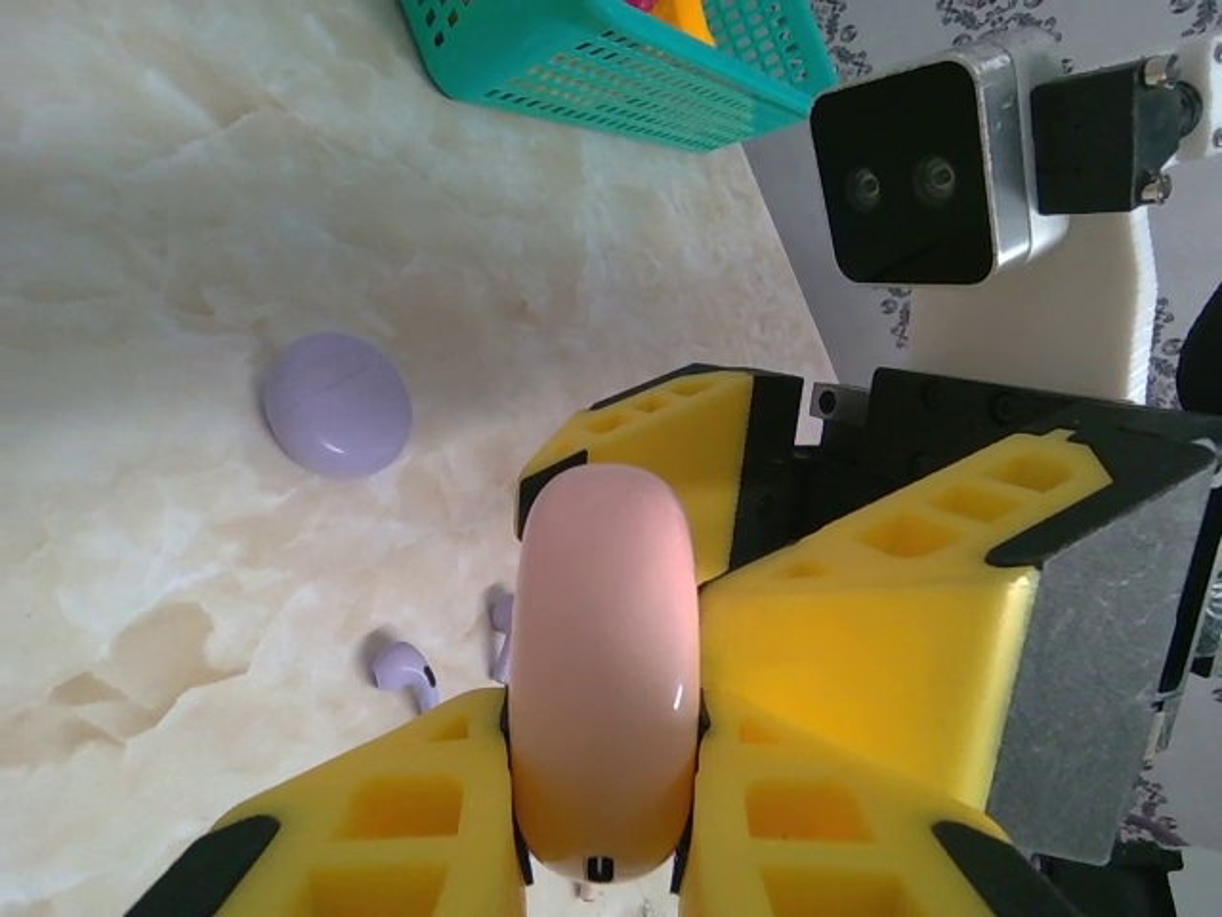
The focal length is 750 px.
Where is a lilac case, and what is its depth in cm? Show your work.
Pixel: (337, 404)
Edge pixels: (284, 353), (392, 461)
Span in pixels = √((392 - 284)² + (461 - 353)²) = 153 px
Real span ≈ 4.8 cm
Depth = focal length · real span / span in pixels = 750 · 4.8 / 153 = 23.5 cm
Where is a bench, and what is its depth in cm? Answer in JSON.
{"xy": [230, 213], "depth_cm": 25.2}
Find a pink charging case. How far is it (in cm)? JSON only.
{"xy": [608, 631], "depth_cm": 7.3}
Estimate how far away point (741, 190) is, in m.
0.62
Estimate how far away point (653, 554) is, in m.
0.08
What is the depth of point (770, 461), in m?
0.18
